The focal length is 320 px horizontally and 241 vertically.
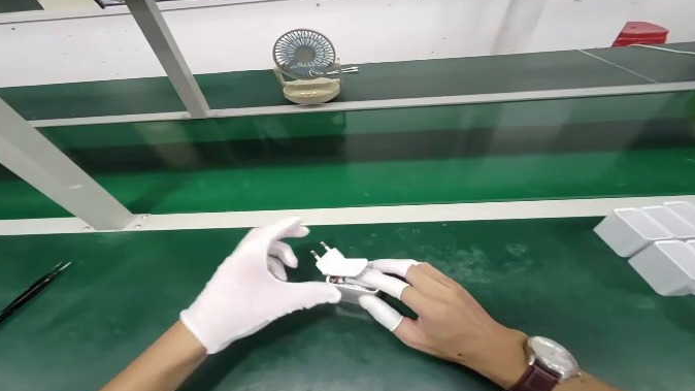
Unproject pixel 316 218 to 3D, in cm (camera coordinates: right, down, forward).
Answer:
(-3.6, 3.4, 37.8)

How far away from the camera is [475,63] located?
3.304 ft

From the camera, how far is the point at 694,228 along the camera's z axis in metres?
0.411

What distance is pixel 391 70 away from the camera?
1.002m

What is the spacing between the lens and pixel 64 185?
40.7 centimetres

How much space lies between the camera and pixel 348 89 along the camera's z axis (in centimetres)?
101.5

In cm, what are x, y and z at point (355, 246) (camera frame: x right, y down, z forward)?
(1.1, 9.2, 45.8)

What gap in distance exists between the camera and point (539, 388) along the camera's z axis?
291 millimetres

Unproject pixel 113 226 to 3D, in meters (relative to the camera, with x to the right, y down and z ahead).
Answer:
(-0.375, 0.065, 0.507)

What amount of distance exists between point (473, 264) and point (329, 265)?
0.645 feet

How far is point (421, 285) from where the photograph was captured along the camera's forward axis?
1.082 feet

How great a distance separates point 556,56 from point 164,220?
1249mm

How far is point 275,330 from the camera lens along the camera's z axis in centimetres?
37.4

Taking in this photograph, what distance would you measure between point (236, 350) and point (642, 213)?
527 millimetres

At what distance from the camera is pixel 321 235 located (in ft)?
1.540
